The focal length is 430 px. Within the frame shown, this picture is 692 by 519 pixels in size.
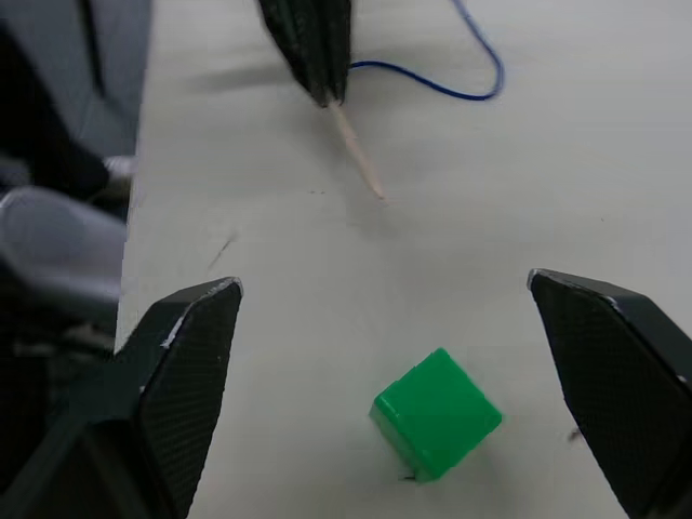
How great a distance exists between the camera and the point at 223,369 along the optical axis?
0.09 m

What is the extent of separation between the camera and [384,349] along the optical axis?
0.15 m

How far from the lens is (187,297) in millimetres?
79

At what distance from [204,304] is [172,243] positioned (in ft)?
0.38

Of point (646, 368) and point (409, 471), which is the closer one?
point (646, 368)

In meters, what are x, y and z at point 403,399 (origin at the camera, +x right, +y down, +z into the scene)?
(0.017, 0.042, 0.123)

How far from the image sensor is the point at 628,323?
2.66 inches

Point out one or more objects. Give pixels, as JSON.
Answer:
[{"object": "lace", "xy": [453, 93]}]

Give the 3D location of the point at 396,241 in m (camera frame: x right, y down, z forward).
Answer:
(0.022, -0.006, 0.181)

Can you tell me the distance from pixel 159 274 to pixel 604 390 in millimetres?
159

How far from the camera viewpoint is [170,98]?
23.0 cm

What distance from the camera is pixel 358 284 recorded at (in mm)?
171

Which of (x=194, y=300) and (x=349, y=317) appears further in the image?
(x=349, y=317)

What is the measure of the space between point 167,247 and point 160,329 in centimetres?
12.4

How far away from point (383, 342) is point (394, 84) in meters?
0.15

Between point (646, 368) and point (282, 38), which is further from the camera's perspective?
point (282, 38)

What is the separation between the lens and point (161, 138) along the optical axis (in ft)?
0.70

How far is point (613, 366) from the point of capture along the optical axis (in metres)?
0.07
